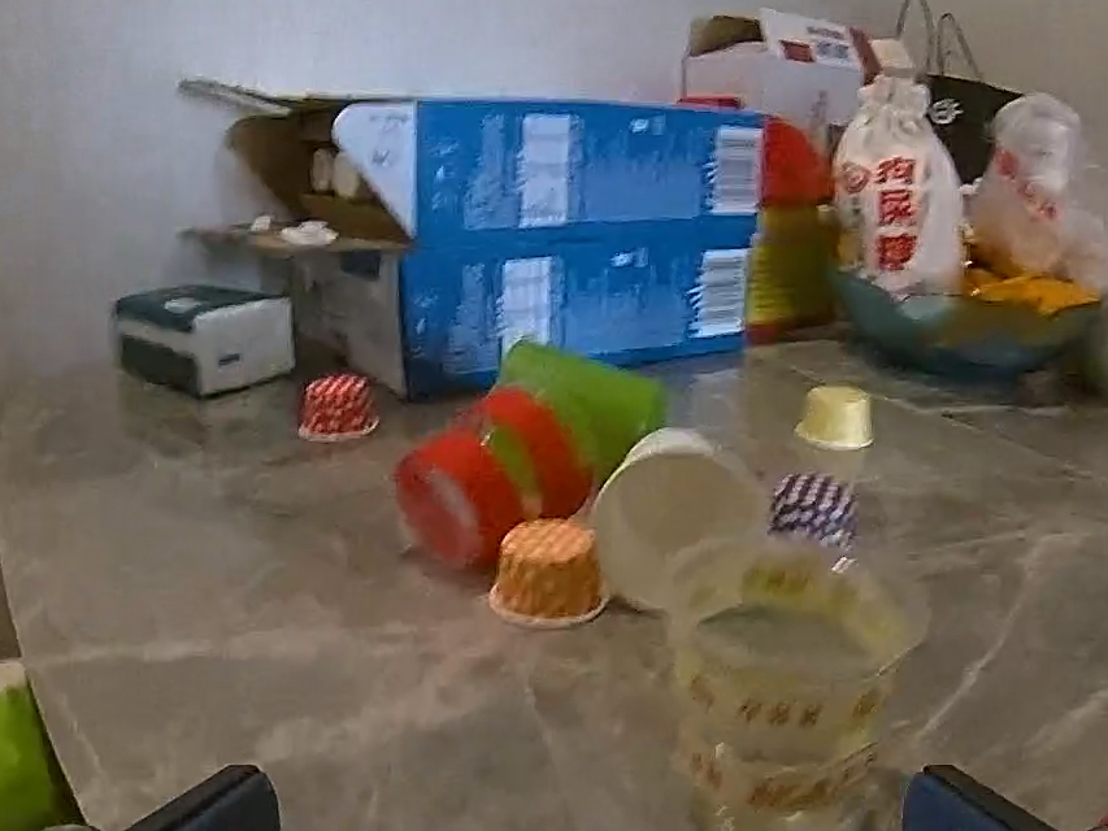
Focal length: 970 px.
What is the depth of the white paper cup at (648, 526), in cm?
39.8
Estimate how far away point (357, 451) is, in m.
0.576
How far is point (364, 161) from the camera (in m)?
0.573
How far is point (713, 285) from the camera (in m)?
0.774
